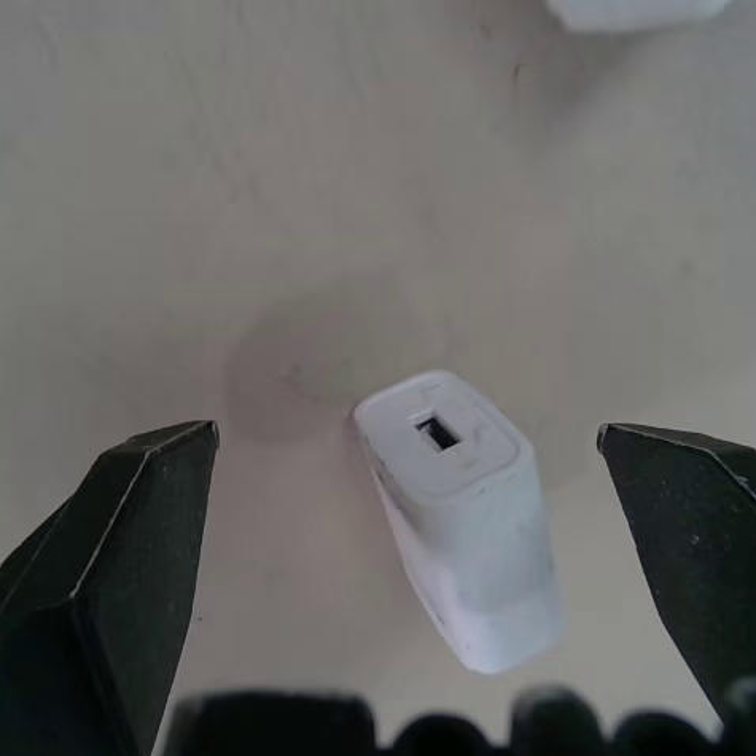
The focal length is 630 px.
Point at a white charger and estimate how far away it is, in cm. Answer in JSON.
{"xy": [467, 516], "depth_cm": 9.5}
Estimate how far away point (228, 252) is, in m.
0.110
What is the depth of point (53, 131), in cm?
9.3
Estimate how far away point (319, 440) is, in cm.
13.2
